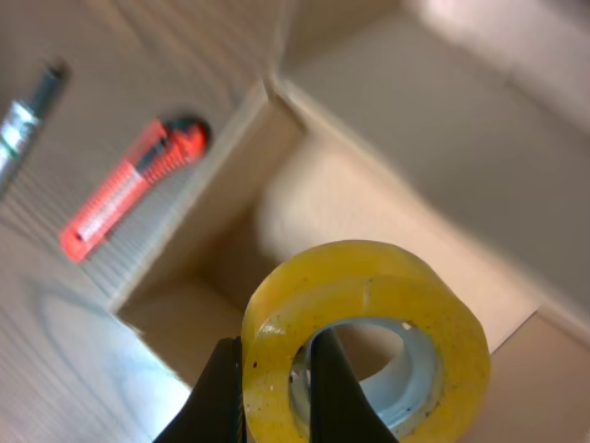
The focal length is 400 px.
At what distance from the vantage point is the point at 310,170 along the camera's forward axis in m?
0.27

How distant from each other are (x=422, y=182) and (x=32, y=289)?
324 millimetres

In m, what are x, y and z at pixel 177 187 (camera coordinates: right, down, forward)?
(-0.087, -0.025, 0.291)

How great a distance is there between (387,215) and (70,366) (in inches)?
11.20

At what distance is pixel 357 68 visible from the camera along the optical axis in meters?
0.20

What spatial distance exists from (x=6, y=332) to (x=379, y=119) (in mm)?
357

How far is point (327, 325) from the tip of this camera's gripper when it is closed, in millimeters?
21

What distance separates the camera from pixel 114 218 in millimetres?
299

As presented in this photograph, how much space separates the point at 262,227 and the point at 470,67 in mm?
164

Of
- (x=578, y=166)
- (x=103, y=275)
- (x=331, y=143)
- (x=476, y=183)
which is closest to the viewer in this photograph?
(x=476, y=183)

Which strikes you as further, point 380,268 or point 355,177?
point 355,177

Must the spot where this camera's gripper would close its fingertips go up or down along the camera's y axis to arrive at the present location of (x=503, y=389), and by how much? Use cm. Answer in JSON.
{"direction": "down", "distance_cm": 5.8}

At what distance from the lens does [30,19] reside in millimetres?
303

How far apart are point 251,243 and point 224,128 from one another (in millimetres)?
84

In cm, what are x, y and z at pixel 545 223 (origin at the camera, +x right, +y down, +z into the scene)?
(11.2, 0.1, 18.4)

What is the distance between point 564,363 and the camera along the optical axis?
0.652 feet

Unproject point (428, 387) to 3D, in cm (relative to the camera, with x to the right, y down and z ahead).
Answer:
(3.2, 4.0, 9.7)

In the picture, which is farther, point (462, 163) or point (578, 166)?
point (578, 166)

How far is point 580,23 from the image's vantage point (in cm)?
23.7

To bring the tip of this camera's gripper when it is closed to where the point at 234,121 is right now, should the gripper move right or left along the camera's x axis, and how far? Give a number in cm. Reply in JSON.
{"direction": "left", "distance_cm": 3.7}

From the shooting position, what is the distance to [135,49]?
289mm

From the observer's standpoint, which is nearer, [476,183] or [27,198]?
[476,183]

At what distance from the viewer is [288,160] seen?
273 mm

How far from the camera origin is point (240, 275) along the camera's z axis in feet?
0.94

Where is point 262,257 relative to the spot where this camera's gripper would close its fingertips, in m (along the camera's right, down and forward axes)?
(-0.017, -0.009, 0.188)

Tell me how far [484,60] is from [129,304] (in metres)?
0.25

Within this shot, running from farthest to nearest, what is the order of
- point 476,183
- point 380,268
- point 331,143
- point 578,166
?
1. point 331,143
2. point 578,166
3. point 476,183
4. point 380,268
